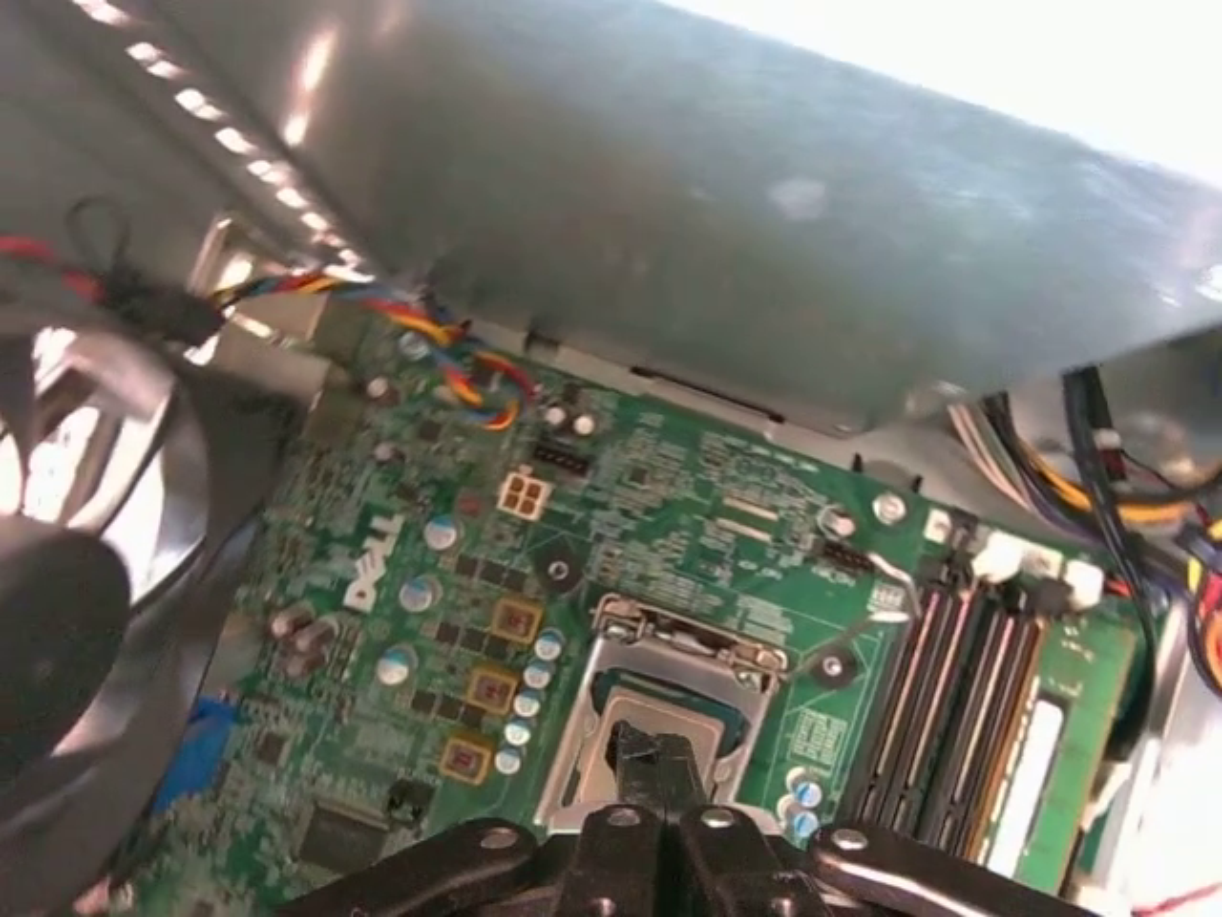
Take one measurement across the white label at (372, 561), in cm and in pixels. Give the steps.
Real span ≈ 2.5 cm
Edges: (355, 610), (388, 519)
Apparent span = √((388 − 355)² + (610 − 519)²) = 97 px
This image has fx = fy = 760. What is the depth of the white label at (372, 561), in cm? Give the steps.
Depth = focal length × real span / apparent span = 760 × 2.5 / 97 = 19.6 cm
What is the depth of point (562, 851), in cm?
10.4
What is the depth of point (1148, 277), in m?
0.076
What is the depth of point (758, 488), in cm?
19.9
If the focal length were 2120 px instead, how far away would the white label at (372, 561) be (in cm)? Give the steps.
Depth = focal length × real span / apparent span = 2120 × 2.5 / 97 = 54.6 cm
